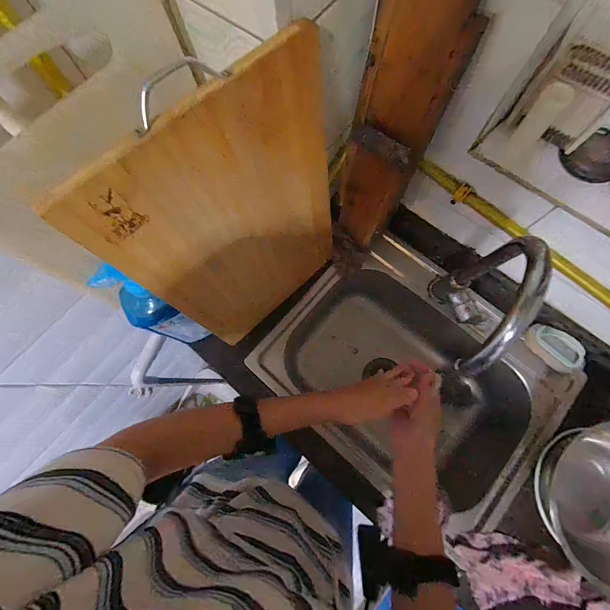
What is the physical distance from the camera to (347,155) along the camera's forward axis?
1.638 feet

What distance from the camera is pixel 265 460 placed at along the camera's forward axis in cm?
54.4

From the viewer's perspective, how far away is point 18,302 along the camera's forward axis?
0.454 m

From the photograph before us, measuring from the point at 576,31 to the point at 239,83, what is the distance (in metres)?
0.389

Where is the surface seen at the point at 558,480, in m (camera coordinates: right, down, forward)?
(0.453, 0.313, 0.524)

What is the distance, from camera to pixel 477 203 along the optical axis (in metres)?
0.493

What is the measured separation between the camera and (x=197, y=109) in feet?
0.812

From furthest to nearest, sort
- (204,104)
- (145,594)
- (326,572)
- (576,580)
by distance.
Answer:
(576,580) → (326,572) → (204,104) → (145,594)

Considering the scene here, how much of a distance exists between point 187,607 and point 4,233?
0.468 m

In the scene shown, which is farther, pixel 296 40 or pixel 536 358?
pixel 536 358

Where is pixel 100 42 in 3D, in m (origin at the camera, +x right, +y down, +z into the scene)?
(-0.212, -0.272, 0.304)

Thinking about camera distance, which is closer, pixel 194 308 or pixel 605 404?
pixel 194 308

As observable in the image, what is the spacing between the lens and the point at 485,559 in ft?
1.627

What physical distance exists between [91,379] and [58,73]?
0.629m

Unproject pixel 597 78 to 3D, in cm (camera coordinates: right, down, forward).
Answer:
(34.6, -26.9, 34.8)

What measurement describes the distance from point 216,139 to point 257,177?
0.248 ft

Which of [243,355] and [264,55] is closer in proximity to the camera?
[264,55]

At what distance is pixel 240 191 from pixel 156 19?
0.637ft

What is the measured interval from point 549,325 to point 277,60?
2.093ft

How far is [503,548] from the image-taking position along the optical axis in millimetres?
497

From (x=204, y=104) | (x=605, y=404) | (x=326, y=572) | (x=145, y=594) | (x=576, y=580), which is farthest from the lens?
(x=605, y=404)

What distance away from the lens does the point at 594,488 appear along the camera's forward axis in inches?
19.47

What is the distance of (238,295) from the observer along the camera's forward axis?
1.640ft
